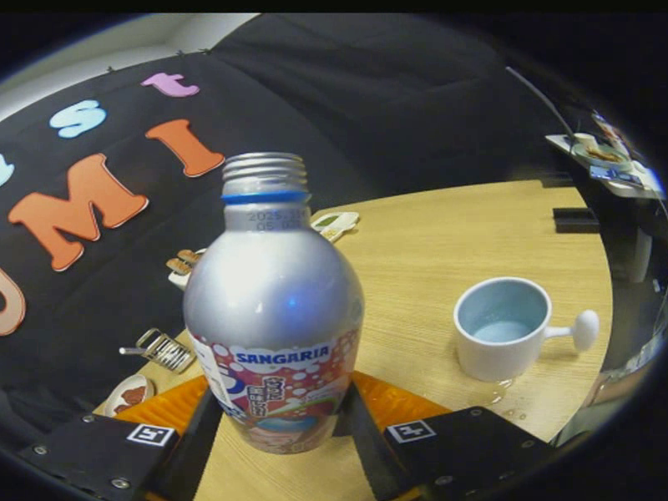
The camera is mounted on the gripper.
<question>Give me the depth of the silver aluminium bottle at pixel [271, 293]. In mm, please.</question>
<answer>Depth: 70 mm.</answer>
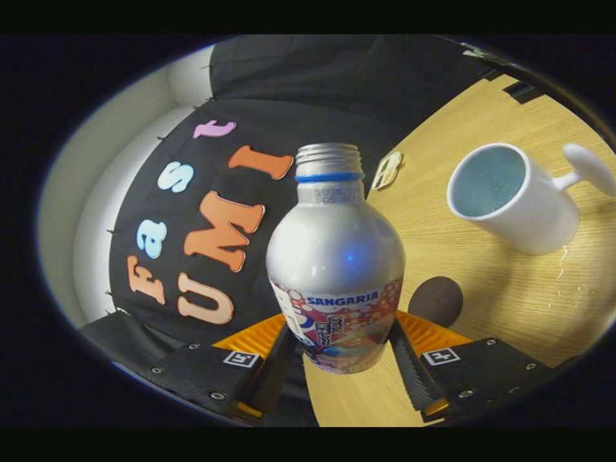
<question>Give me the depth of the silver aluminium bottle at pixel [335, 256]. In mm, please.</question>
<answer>Depth: 72 mm.</answer>
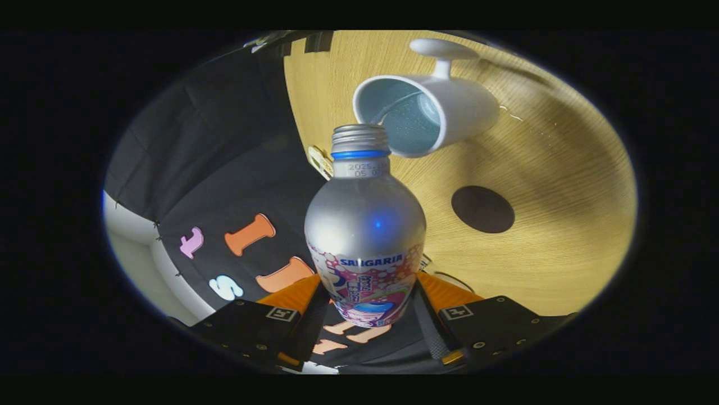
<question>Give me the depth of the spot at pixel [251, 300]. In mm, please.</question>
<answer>Depth: 501 mm.</answer>
